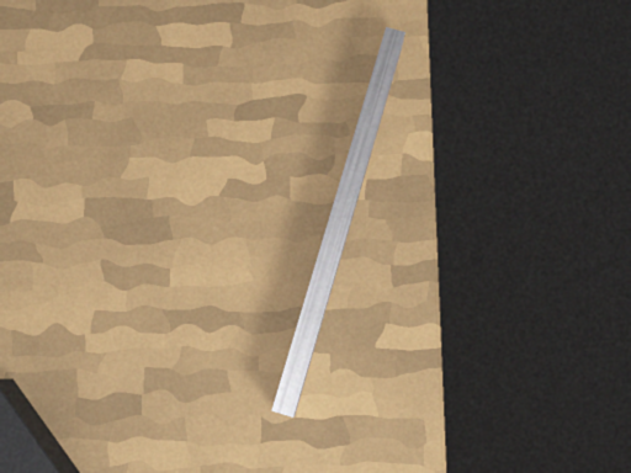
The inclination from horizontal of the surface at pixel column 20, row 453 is 0 deg.
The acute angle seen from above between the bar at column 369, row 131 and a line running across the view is 74 deg.
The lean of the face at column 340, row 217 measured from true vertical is 90 deg.
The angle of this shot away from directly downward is 12 deg.
